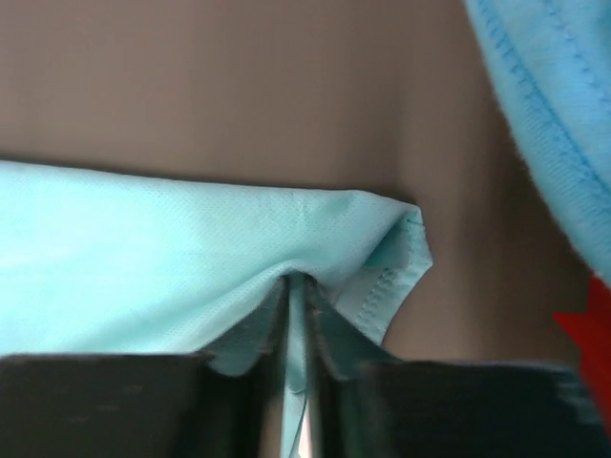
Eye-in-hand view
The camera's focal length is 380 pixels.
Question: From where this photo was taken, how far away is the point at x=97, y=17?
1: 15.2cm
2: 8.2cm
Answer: 1

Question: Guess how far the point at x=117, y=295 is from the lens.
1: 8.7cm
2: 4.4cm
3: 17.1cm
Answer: 3

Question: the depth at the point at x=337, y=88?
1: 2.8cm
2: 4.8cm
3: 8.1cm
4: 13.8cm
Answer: 4

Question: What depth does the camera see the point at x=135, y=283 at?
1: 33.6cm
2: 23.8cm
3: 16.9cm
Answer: 3

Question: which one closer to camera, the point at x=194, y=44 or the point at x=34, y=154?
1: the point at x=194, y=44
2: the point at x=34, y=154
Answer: 1

